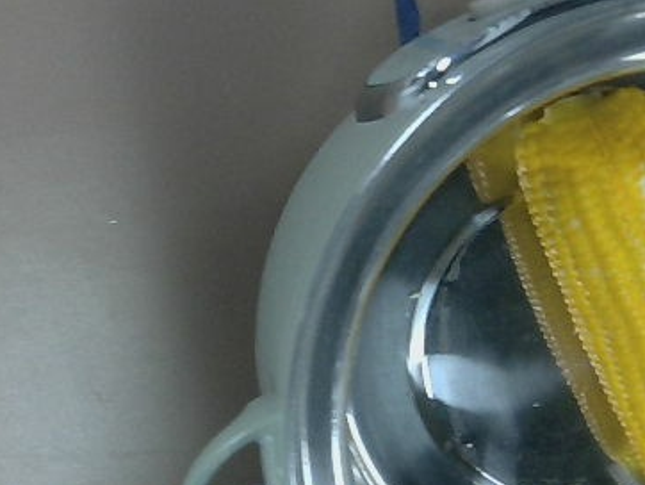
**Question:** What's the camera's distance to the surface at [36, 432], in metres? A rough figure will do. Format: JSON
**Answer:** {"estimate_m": 0.36}

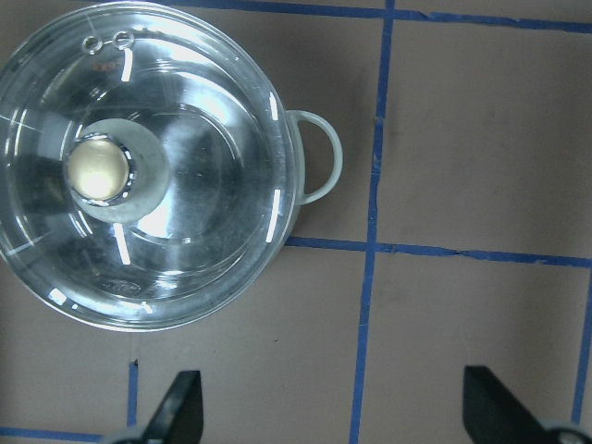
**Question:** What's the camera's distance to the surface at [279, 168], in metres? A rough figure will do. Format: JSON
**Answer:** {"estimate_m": 0.32}

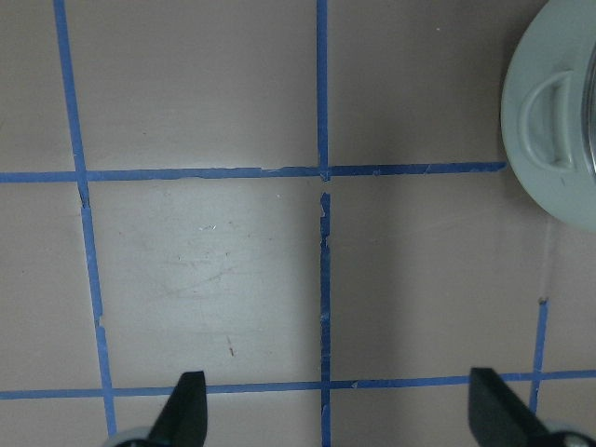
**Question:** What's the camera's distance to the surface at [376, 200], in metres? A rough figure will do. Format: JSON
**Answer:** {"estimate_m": 0.44}

